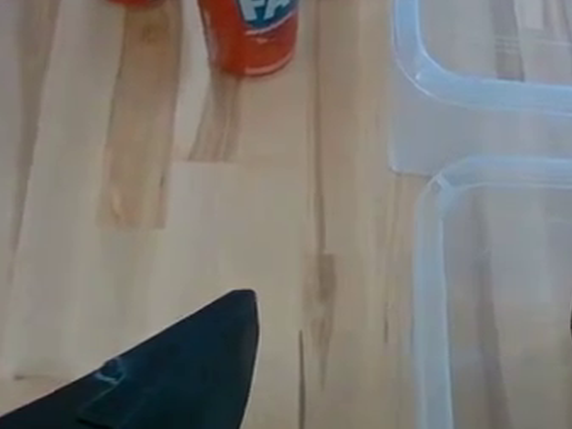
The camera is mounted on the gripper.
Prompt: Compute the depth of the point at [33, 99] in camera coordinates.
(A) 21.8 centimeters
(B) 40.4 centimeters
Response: B

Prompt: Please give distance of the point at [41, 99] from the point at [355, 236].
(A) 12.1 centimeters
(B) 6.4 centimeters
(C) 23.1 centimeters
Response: C

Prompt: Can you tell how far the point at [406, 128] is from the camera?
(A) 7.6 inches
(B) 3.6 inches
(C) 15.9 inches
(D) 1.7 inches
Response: C

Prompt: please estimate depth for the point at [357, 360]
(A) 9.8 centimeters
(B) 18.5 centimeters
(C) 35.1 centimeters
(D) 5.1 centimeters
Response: C

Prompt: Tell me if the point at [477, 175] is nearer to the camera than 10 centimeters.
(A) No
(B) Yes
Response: A

